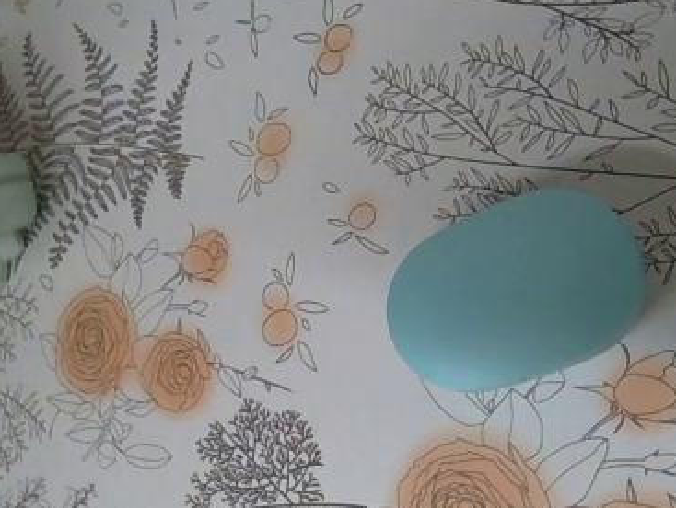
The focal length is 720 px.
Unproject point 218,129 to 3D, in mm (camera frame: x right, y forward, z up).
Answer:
(-41, 247, 42)

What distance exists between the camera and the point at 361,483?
0.199 meters

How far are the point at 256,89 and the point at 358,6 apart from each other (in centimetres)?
4.2

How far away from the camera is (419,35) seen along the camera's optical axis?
0.218 metres

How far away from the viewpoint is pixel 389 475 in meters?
0.196

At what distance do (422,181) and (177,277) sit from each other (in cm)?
9.1

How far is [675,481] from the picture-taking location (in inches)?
6.49

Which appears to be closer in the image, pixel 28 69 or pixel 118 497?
pixel 118 497

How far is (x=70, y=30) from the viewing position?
0.293 metres

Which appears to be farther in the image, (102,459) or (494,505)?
(102,459)

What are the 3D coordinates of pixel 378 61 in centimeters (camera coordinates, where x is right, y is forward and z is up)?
(1.2, 22.3, 5.7)

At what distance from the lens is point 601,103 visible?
0.190 metres

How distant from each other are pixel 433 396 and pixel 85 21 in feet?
0.677

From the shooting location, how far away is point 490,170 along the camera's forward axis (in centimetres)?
20.0

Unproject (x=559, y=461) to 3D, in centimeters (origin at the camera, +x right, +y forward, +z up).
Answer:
(5.5, 17.7, -5.1)

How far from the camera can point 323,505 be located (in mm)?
203

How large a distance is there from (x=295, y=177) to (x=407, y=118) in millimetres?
40

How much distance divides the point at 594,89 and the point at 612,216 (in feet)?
0.157

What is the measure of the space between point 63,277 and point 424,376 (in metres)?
0.160

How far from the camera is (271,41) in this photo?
24.3cm

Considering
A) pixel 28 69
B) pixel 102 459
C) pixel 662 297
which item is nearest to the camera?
pixel 662 297

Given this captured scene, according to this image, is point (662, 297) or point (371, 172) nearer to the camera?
point (662, 297)

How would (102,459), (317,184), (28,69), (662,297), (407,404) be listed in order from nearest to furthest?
(662,297)
(407,404)
(317,184)
(102,459)
(28,69)
